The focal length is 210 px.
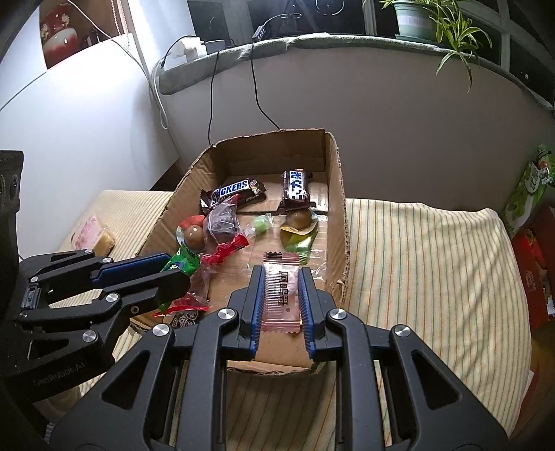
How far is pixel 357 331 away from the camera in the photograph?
2.63 inches

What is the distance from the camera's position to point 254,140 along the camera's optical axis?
27.7 cm

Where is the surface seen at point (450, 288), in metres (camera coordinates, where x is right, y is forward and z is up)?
(0.164, 0.147, -0.067)

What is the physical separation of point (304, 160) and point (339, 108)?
255 millimetres

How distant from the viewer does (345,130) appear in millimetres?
470

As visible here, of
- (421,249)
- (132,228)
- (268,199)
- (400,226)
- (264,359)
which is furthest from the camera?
(132,228)

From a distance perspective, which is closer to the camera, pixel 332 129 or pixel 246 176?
pixel 246 176

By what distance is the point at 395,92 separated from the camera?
0.357m

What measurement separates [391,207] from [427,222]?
0.047m

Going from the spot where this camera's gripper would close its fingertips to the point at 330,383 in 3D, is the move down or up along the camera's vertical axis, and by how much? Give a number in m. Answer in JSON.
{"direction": "down", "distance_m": 0.089}

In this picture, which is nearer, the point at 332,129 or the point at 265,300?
the point at 265,300

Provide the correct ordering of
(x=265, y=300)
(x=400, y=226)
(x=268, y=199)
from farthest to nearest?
(x=268, y=199) > (x=400, y=226) > (x=265, y=300)

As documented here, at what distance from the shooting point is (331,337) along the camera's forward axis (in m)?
0.070

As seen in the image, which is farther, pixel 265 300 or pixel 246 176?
pixel 246 176

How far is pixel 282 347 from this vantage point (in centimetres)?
14.6

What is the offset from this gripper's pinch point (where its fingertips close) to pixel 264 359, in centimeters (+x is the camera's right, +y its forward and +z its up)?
(-1.2, 1.3, -7.4)

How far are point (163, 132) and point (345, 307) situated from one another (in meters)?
0.738

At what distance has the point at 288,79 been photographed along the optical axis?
415 mm

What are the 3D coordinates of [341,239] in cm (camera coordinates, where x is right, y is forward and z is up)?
(4.5, 14.8, -1.5)

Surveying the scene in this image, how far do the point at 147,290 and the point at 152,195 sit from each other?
300 mm

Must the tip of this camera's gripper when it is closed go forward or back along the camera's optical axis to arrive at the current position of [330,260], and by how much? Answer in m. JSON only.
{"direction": "forward", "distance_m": 0.051}

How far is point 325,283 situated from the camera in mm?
178

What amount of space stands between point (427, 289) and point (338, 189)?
0.421ft

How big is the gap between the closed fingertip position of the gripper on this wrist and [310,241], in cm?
8.7

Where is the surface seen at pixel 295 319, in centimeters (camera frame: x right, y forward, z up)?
(0.9, 10.8, -5.5)

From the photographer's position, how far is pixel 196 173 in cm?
25.6

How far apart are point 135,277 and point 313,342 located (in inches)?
4.48
